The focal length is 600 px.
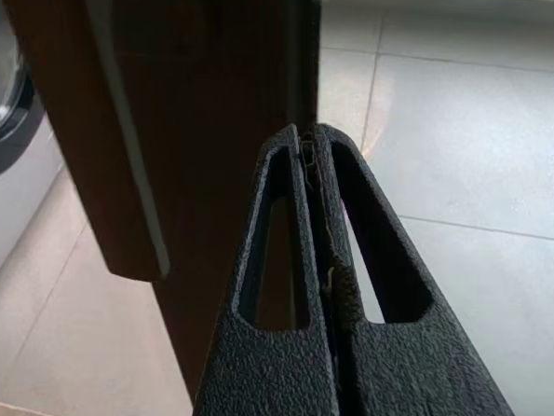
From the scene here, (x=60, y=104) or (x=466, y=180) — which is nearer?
(x=60, y=104)

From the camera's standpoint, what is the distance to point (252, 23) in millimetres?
162

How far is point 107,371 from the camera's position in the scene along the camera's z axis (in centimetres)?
118.2

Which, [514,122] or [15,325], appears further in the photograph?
[514,122]

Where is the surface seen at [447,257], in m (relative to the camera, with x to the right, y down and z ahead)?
(0.364, 0.106, 1.313)

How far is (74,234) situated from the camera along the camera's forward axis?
1375 mm

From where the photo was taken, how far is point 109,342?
3.989 ft

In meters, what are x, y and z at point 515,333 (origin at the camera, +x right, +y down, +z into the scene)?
(0.465, 0.245, 1.205)

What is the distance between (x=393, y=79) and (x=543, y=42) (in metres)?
0.47

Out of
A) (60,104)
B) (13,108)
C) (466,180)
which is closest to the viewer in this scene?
(60,104)

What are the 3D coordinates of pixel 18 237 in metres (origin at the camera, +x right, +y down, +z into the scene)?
(-0.585, 0.066, 1.328)

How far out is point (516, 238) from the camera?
1.34 metres

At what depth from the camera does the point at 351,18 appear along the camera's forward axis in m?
1.85

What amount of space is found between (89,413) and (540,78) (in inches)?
55.29

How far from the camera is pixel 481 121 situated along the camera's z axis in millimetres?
1559

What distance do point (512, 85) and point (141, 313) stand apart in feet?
3.76

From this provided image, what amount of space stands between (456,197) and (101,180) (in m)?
1.34

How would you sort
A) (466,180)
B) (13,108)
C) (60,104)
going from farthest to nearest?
(466,180) > (13,108) > (60,104)

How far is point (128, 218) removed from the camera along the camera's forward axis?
16.0 cm

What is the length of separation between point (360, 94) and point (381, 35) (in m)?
0.27

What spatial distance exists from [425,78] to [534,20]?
0.44 m

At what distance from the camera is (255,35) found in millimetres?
165

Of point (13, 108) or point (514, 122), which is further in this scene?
point (514, 122)
